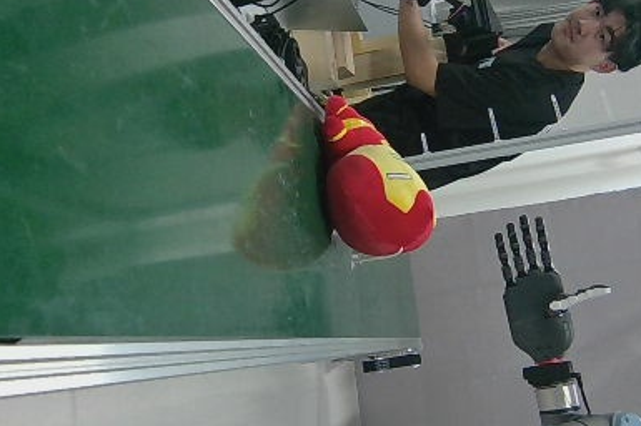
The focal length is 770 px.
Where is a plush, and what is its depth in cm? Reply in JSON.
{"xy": [380, 203], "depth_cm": 81.8}
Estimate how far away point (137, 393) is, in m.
0.788
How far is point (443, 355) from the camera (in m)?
1.778
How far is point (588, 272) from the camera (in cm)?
171.9
